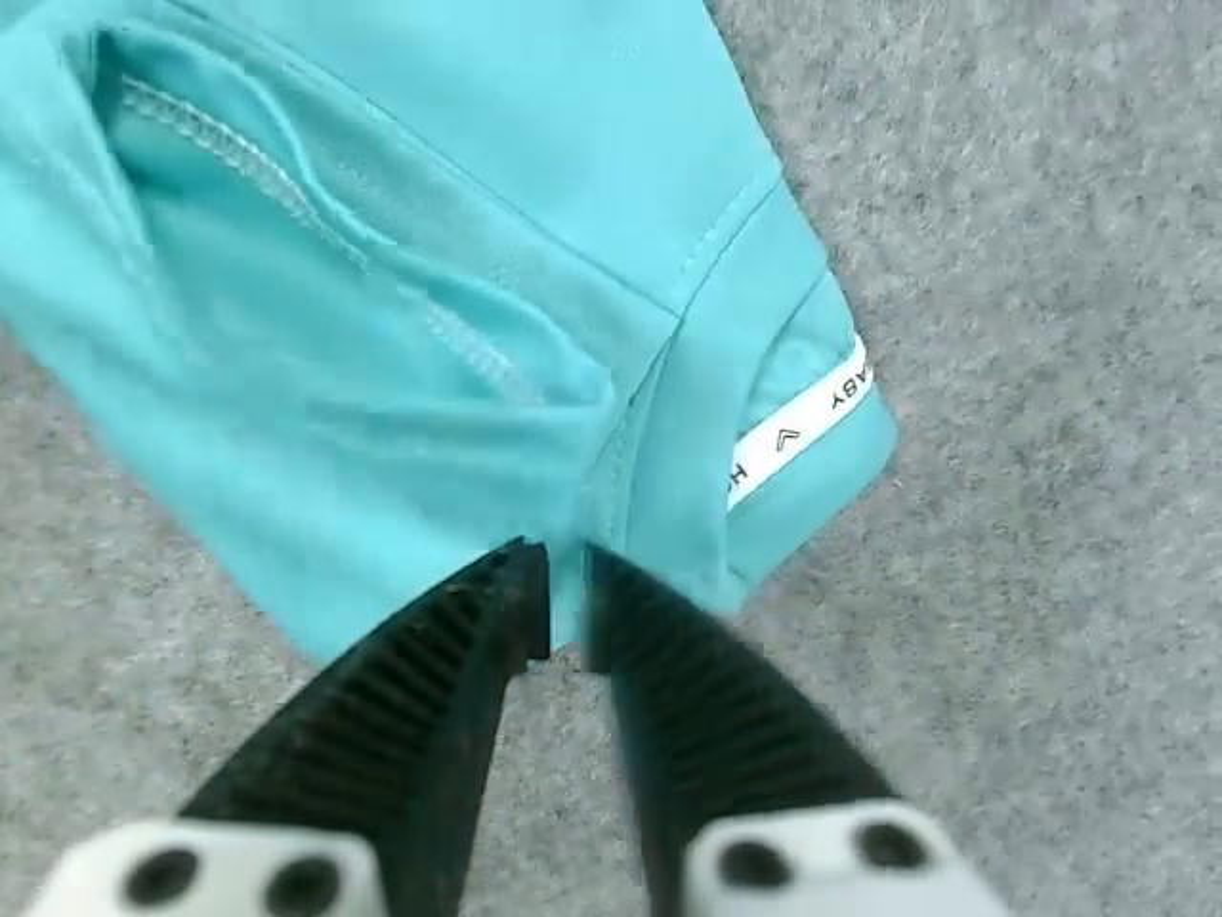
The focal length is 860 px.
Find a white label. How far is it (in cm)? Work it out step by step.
Position in the image: (799, 438)
Opposite edges: (732, 483), (867, 360)
Apparent span = sqrt((867 - 732)^2 + (483 - 360)^2) = 183 px
True span ≈ 3.8 cm
Depth = focal length * true span / apparent span = 860 * 3.8 / 183 = 17.9 cm
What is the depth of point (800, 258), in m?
0.168
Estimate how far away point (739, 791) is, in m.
0.085
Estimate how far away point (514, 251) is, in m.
0.156
